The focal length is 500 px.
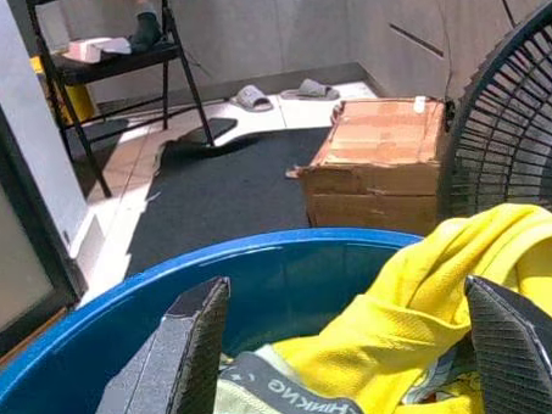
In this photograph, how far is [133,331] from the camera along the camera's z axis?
280 millimetres

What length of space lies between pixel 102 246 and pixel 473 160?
3.640 feet

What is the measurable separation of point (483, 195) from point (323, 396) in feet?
0.761

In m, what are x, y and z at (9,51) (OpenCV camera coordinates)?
(-0.532, -0.309, 1.026)

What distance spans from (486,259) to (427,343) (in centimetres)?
5.2

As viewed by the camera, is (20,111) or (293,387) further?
(20,111)

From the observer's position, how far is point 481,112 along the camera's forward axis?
1.282ft

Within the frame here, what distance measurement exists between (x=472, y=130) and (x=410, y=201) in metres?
0.701

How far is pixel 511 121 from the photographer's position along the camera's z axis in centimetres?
38.7

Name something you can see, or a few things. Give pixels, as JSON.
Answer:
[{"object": "folding chair", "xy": [110, 14]}]

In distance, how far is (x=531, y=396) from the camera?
7.9 centimetres

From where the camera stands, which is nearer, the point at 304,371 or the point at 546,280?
the point at 546,280

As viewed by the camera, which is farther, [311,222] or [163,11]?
[163,11]

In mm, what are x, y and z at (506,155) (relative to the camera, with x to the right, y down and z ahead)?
(181, -40, 393)

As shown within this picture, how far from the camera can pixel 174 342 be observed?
85 mm

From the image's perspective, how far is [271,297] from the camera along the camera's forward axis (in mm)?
313

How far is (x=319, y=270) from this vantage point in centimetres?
30.4

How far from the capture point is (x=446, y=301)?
0.252 metres
